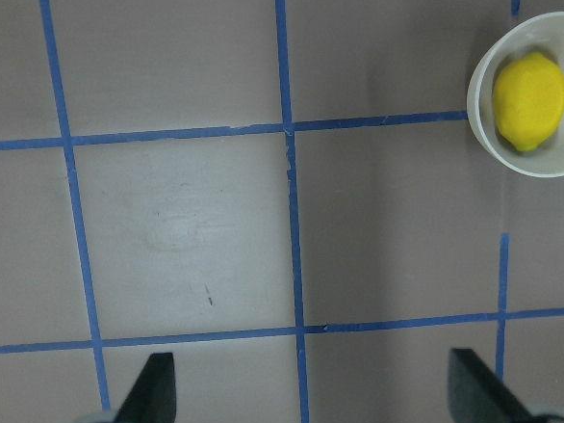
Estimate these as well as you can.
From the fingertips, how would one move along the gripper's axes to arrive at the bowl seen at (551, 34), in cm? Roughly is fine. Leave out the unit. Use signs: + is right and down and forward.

(26, -19, 30)

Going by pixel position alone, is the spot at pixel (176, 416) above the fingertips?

no

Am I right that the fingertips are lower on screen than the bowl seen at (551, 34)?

yes

